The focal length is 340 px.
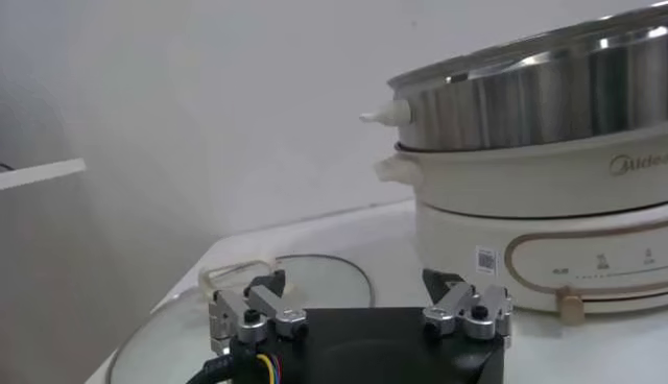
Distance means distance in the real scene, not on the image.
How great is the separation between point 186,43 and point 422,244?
21.85 inches

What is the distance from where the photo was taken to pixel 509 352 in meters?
0.26

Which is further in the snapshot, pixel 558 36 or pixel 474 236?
pixel 474 236

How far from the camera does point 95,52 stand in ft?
2.06

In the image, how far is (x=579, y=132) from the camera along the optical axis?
0.749 feet

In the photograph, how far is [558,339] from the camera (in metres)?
0.26

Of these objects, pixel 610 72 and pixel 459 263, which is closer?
pixel 610 72

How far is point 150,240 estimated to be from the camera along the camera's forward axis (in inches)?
28.42

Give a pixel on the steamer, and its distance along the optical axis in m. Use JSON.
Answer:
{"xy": [543, 95], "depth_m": 0.231}

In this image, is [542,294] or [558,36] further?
[542,294]

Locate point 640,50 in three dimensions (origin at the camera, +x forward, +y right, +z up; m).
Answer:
(0.210, 0.187, 0.089)

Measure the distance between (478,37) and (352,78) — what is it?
0.24m

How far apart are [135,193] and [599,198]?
752 mm

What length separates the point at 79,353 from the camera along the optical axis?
31.33 inches

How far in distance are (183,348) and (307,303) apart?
0.451 ft

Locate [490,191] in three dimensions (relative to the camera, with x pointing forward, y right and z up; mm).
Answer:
(274, 122, 3)

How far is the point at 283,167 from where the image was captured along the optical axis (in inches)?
26.94

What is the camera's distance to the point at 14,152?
0.67 m
